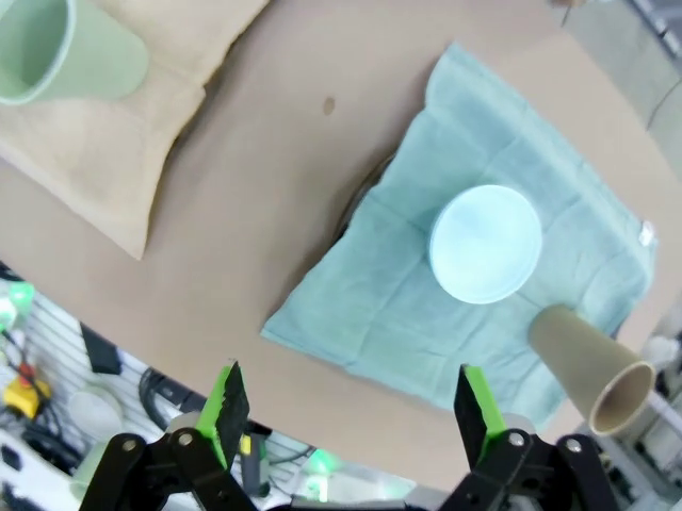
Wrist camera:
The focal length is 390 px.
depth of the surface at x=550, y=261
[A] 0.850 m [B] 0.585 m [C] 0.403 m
[C] 0.403 m
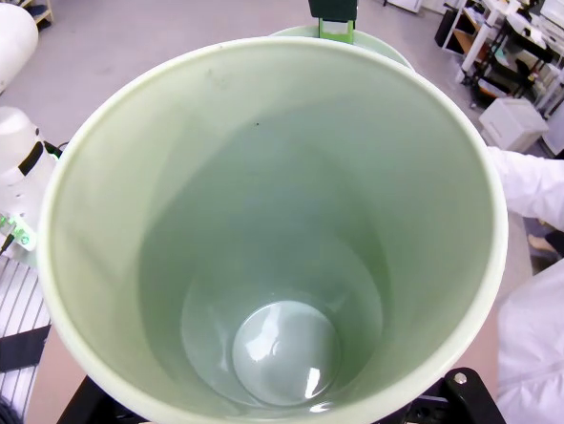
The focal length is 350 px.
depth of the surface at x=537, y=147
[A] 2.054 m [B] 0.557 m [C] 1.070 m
[A] 2.054 m
